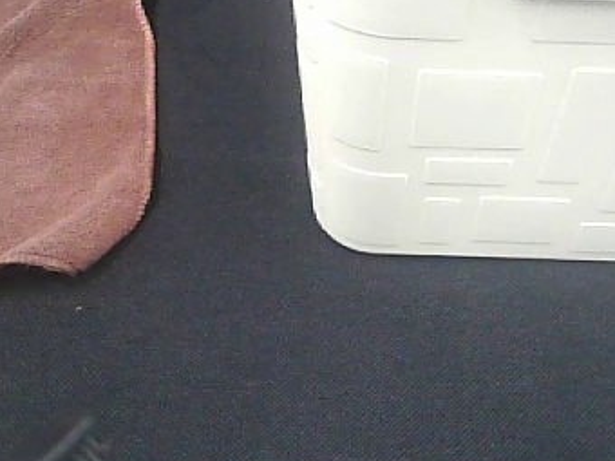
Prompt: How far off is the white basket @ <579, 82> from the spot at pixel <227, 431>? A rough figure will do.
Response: 20cm.

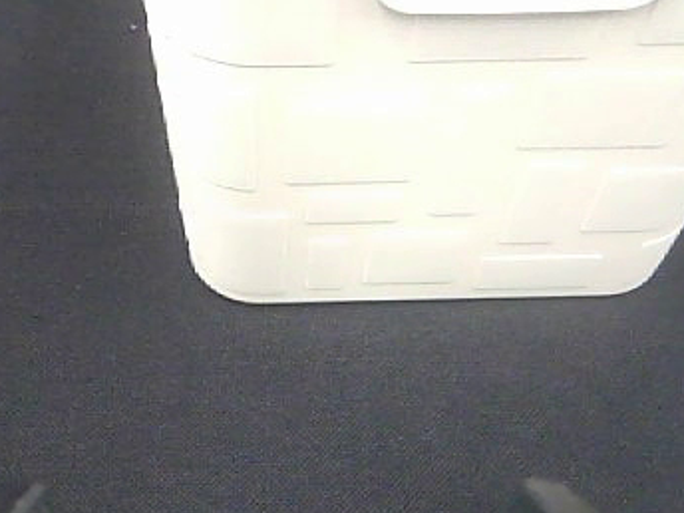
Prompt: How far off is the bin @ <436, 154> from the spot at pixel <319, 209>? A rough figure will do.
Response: 5cm.

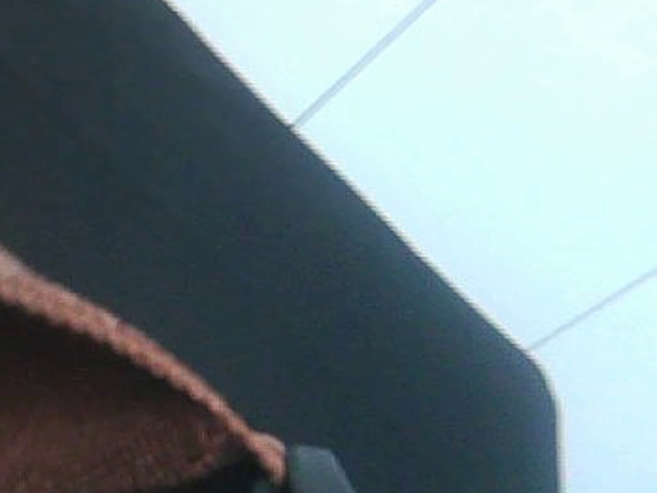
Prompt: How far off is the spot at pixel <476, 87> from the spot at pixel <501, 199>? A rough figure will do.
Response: 13cm.

